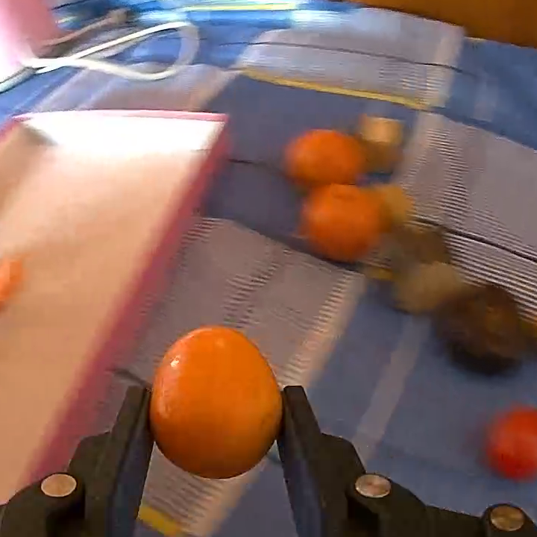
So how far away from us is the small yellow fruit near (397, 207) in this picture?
I'd estimate 22.7 centimeters.
